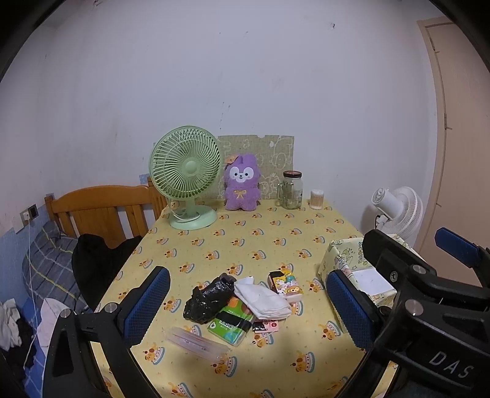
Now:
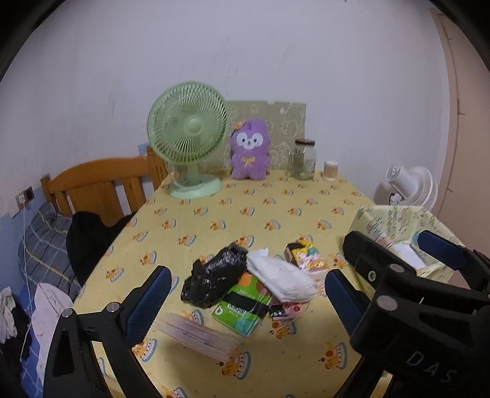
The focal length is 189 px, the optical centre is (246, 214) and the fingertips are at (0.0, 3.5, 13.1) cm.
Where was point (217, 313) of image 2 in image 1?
[211, 327]
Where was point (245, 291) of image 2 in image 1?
[232, 311]
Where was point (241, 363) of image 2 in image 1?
[229, 365]
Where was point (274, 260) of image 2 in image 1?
[257, 287]
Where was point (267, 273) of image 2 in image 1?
[249, 298]
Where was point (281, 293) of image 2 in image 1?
[258, 313]
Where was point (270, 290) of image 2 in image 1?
[252, 310]
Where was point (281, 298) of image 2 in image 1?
[258, 316]
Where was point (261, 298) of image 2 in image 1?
[245, 316]
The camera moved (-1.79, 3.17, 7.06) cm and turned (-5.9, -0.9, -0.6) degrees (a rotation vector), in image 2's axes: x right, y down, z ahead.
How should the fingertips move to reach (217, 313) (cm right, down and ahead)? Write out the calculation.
Same point in image 1: (211, 327)
Lens distortion: too large to triangulate
Depth by eye ≈ 20.3 cm
Right of the camera ≈ -3.5 cm
Down from the camera ≈ 11.9 cm
From the fingertips = (right, down, depth) − fingertips = (-3.5, 11.9, 20.3) − (0.0, 3.5, 13.1) = (-3.5, 8.4, 7.2) cm
Is that point where the fingertips would close? no
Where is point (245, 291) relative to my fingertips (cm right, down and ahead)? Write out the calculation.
Same point in image 1: (232, 311)
Lens distortion: too large to triangulate
Depth by eye ≈ 21.8 cm
Right of the camera ≈ -0.2 cm
Down from the camera ≈ 9.6 cm
From the fingertips = (right, down, depth) − fingertips = (-0.2, 9.6, 21.8) − (0.0, 3.5, 13.1) = (-0.2, 6.1, 8.7) cm
Is that point where the fingertips would close? no
